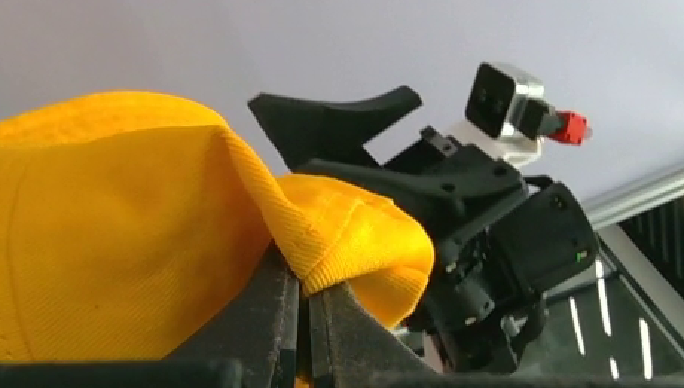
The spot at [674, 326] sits 4125 mm from the camera.
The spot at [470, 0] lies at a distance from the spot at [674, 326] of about 4068 mm.
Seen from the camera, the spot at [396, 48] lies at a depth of 714 mm.
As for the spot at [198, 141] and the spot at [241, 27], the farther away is the spot at [241, 27].
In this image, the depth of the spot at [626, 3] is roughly 736 mm.
